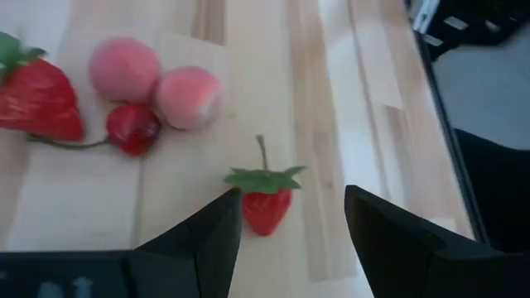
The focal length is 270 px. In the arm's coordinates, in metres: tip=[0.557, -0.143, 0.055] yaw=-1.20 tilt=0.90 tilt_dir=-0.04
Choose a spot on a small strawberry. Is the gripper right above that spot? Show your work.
Small strawberry: at (267, 205)
Going straight down, the gripper lands at: (261, 213)
Gap right in the picture ≈ 0.002 m
Gap up in the picture ≈ 0.003 m
Picture right, in the arm's axes = (cos(yaw), sin(yaw)) = (cos(-1.20), sin(-1.20)) = (0.362, -0.932)
Picture up, in the arm's axes = (-sin(yaw), cos(yaw)) = (0.932, 0.362)
Move = gap right × picture right + gap up × picture up = 0.002 × (0.362, -0.932) + 0.003 × (0.932, 0.362) = (0.004, -0.001) m
Target = tip + move = (0.557, -0.143) + (0.004, -0.001) = (0.561, -0.144) m
Distance to move = √(0.004² + (-0.001)²) = 0.004 m
Lined up (within 0.02 m)? 0.004 < 0.02, so yes
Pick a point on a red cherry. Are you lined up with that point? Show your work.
Red cherry: at (132, 128)
Going straight down, the gripper lands at: (261, 213)
Gap right in the picture ≈ -0.066 m
Gap up in the picture ≈ 0.033 m
Picture right, in the arm's axes = (cos(yaw), sin(yaw)) = (cos(-1.20), sin(-1.20)) = (0.362, -0.932)
Picture up, in the arm's axes = (-sin(yaw), cos(yaw)) = (0.932, 0.362)
Move = gap right × picture right + gap up × picture up = -0.066 × (0.362, -0.932) + 0.033 × (0.932, 0.362) = (0.007, 0.073) m
Target = tip + move = (0.557, -0.143) + (0.007, 0.073) = (0.564, -0.070) m
Distance to move = √(0.007² + 0.073²) = 0.073 m
Lined up (within 0.02 m)? 0.073 ≥ 0.02, so no
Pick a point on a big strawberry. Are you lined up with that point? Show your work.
Big strawberry: at (37, 94)
Going straight down, the gripper lands at: (261, 213)
Gap right in the picture ≈ -0.100 m
Gap up in the picture ≈ 0.033 m
Picture right, in the arm's axes = (cos(yaw), sin(yaw)) = (cos(-1.20), sin(-1.20)) = (0.362, -0.932)
Picture up, in the arm's axes = (-sin(yaw), cos(yaw)) = (0.932, 0.362)
Move = gap right × picture right + gap up × picture up = -0.100 × (0.362, -0.932) + 0.033 × (0.932, 0.362) = (-0.005, 0.105) m
Target = tip + move = (0.557, -0.143) + (-0.005, 0.105) = (0.552, -0.038) m
Distance to move = √((-0.005)² + 0.105²) = 0.105 m
Lined up (within 0.02 m)? 0.105 ≥ 0.02, so no
